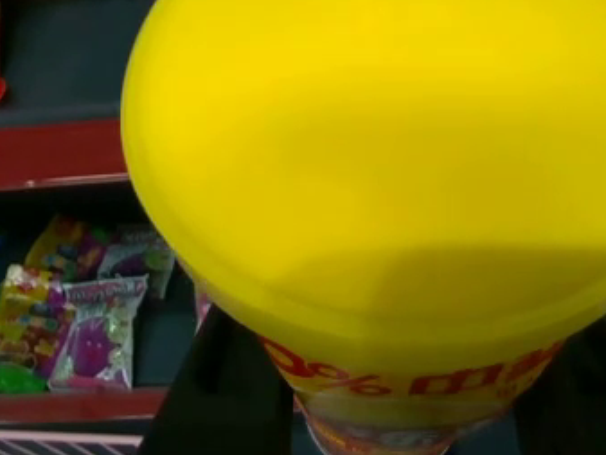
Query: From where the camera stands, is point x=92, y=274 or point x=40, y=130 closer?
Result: point x=40, y=130
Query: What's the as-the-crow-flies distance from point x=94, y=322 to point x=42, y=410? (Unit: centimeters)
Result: 12.1 cm
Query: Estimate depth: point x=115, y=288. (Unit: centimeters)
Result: 75.8 cm
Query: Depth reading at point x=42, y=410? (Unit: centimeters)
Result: 72.8 cm
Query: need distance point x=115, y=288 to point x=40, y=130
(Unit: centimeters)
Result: 41.4 cm
